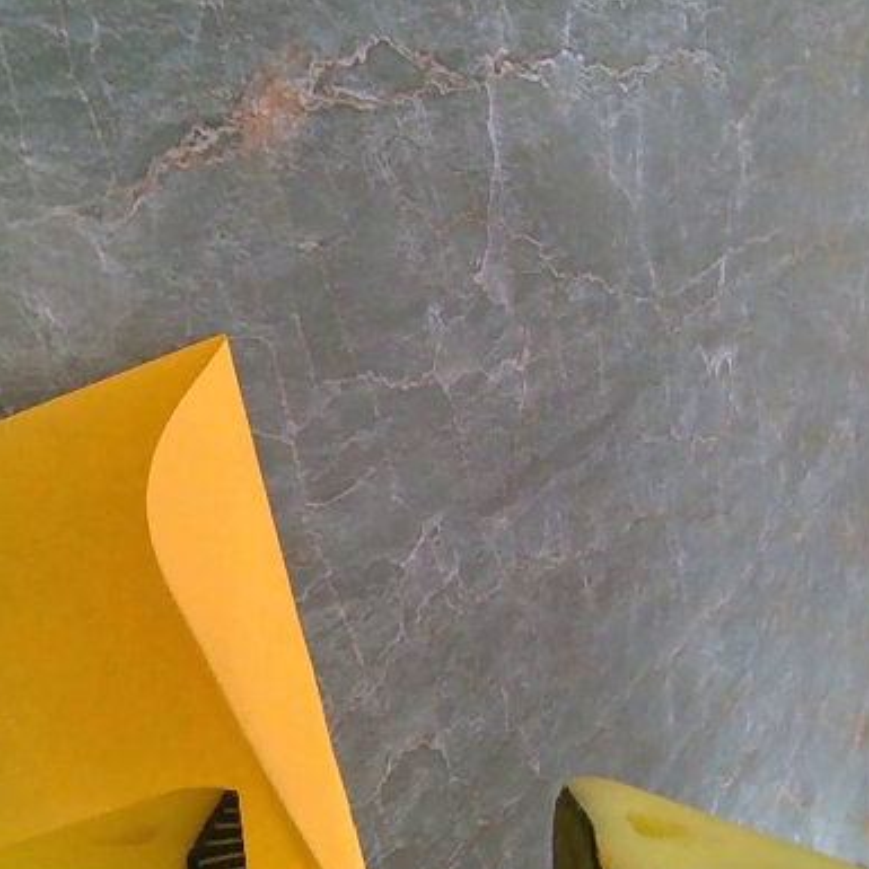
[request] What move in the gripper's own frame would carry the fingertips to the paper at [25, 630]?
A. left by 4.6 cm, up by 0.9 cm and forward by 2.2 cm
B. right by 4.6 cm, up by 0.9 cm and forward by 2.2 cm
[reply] A
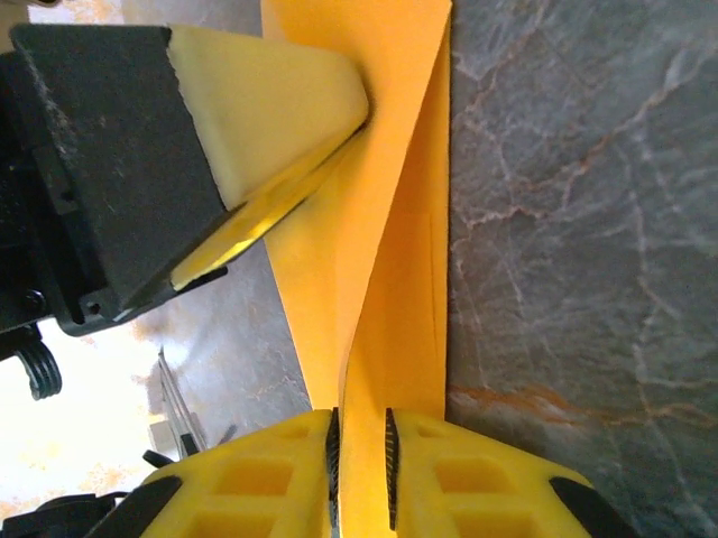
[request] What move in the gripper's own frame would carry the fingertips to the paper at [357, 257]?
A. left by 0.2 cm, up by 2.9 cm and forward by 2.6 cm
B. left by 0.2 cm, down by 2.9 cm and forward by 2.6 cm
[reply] A
